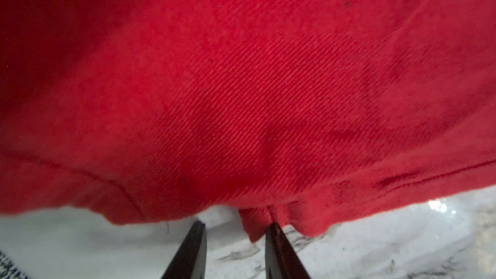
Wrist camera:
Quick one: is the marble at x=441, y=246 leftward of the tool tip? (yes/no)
no

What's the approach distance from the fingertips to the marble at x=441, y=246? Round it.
Approx. 1 cm.

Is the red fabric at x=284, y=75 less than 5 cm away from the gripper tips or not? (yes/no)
no

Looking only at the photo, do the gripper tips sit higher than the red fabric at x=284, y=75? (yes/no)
No.

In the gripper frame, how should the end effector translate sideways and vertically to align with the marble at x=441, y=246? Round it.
12 cm to the right, then 3 cm down.

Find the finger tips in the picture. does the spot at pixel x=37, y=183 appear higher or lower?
Higher.

